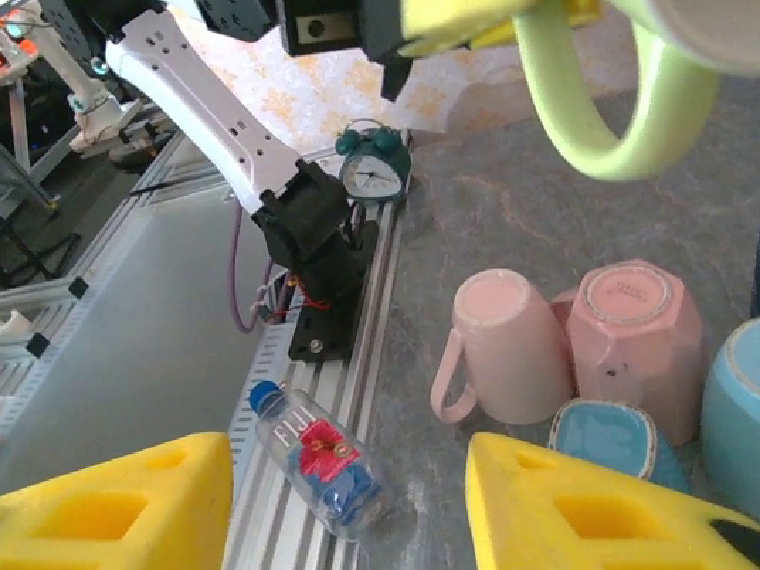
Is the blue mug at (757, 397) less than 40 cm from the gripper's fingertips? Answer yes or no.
Yes
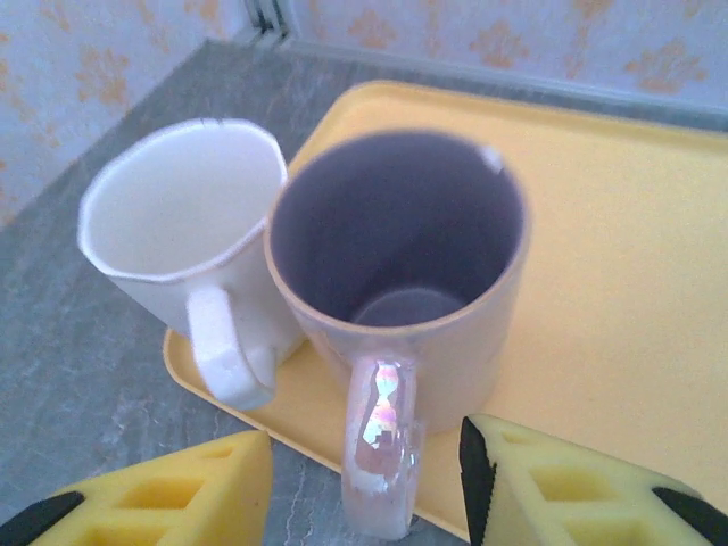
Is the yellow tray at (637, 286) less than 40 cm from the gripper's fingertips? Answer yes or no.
Yes
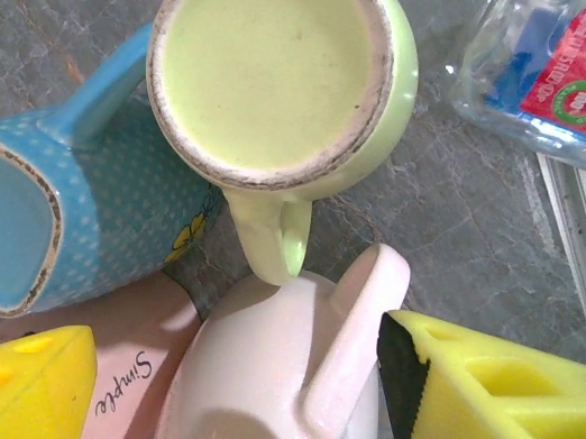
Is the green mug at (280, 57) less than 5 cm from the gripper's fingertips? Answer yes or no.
No
